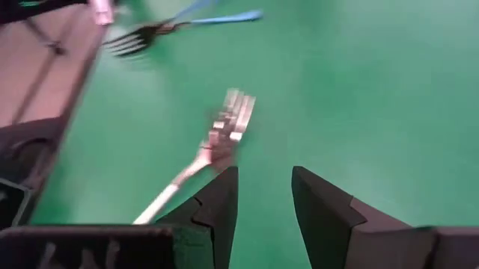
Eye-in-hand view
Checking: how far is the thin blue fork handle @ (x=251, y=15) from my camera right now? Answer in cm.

30.6

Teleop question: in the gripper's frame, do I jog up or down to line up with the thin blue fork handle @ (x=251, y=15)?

up

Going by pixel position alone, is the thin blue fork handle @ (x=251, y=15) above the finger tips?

yes

